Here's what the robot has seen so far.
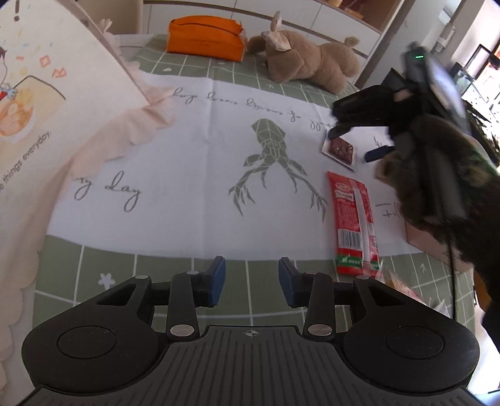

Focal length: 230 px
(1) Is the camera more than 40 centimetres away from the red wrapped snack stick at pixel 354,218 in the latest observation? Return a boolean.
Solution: False
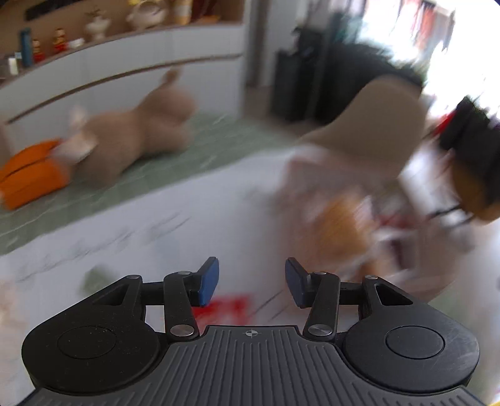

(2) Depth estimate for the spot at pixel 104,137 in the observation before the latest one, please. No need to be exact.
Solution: Roughly 20 centimetres from the viewpoint.
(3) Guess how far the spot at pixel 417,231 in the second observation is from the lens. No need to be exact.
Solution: 28 centimetres from the camera.
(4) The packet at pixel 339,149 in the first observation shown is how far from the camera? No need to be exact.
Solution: About 32 centimetres from the camera.
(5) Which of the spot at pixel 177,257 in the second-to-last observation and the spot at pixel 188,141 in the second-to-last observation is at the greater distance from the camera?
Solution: It's the spot at pixel 188,141 in the second-to-last observation.
